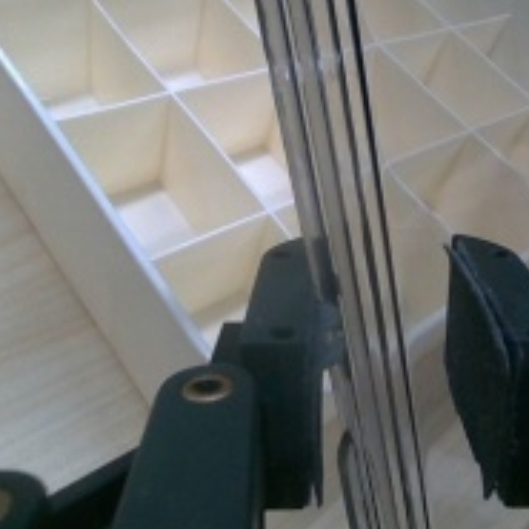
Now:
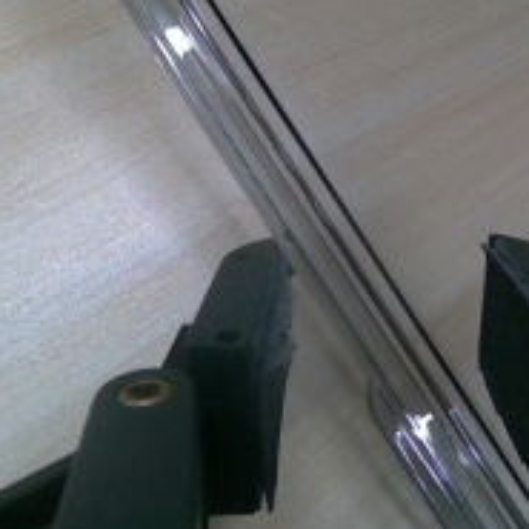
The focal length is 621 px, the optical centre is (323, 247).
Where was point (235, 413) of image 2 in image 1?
on the gripper
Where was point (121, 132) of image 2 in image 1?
out of view
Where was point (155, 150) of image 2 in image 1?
out of view
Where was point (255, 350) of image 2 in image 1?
on the gripper
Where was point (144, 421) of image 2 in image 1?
on the gripper
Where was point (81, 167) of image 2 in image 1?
out of view
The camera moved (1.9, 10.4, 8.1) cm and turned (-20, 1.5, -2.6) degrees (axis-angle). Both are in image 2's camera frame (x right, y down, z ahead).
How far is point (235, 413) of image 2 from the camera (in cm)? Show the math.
In image 1: it moves with the camera, so can't triangulate
Depth ≈ 7.1 cm
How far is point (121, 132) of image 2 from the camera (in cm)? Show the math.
In image 1: out of view, so can't triangulate
Depth ≈ 11.5 cm
